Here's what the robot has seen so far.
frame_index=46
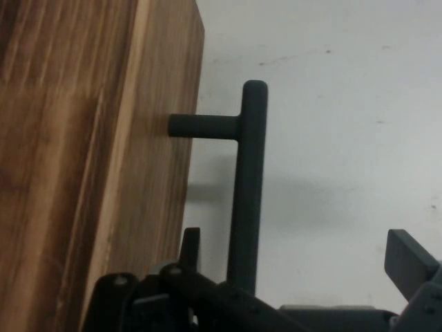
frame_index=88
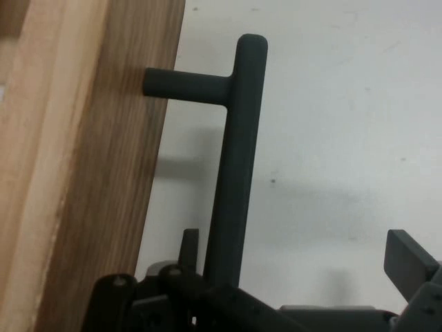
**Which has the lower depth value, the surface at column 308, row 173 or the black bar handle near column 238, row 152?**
black bar handle near column 238, row 152

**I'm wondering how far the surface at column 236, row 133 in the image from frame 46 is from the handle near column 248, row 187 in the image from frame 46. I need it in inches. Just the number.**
1.5

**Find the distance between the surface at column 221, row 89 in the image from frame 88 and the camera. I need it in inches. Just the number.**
7.3

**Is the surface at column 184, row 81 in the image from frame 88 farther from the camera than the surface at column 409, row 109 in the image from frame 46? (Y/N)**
N

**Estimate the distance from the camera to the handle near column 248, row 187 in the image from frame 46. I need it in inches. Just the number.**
8.9

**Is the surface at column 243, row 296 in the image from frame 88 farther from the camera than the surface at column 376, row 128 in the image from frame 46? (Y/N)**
N

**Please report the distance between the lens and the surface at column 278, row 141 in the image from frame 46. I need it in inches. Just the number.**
12.2

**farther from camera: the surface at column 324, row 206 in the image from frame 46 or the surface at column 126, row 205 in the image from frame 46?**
surface at column 324, row 206 in the image from frame 46

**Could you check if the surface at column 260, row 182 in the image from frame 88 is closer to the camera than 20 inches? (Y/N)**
Y

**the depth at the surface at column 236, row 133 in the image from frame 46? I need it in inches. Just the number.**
9.7

